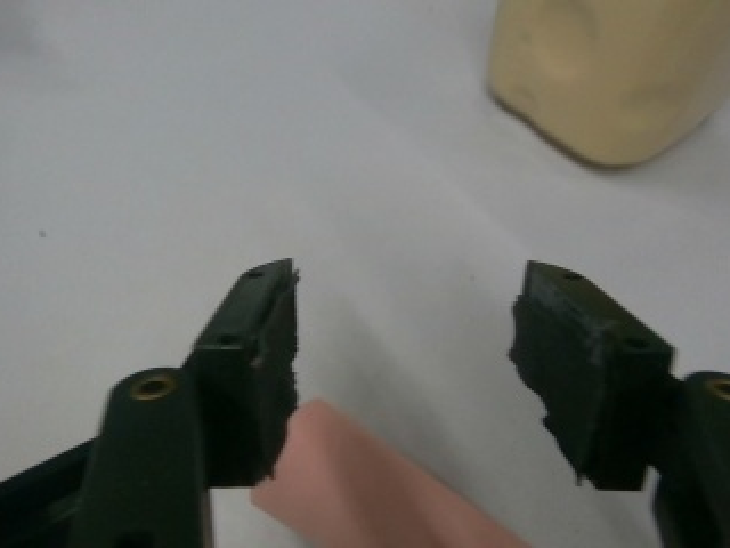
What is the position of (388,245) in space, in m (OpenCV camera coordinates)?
(0.009, -0.011, 0.184)

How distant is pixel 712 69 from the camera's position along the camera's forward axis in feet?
0.536

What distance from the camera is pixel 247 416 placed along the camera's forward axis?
72 millimetres

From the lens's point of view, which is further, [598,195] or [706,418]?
[598,195]

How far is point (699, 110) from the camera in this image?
0.187 metres

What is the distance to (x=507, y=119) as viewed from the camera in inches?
8.70

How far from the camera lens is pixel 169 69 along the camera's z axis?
0.241 m

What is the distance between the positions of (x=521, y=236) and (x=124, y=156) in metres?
0.166

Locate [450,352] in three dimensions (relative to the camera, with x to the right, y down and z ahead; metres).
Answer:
(0.028, 0.025, 0.161)

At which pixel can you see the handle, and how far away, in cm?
(366, 489), 11.3 cm

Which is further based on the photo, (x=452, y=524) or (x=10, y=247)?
(x=10, y=247)

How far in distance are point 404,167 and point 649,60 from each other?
0.298ft

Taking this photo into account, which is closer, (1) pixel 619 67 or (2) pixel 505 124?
(1) pixel 619 67

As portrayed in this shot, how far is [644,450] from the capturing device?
0.244 ft

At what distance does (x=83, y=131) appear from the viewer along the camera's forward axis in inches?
8.56

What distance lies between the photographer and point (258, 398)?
2.83 inches

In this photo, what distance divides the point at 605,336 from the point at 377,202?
13.2 centimetres

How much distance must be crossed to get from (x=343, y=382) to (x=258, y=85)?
0.153 m
